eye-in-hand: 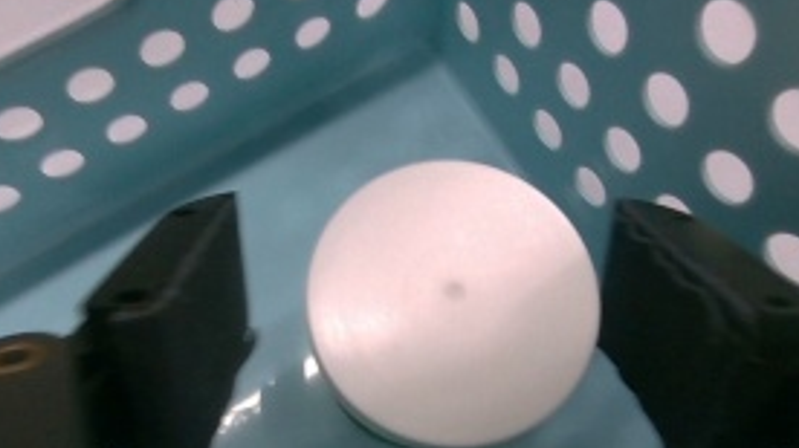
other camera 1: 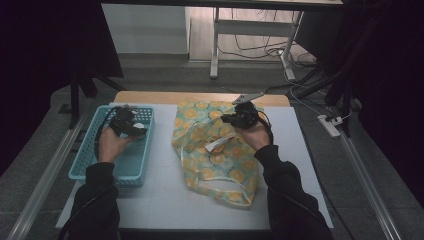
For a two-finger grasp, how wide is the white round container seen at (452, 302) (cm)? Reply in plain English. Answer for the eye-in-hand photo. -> Roughly 3.9cm.
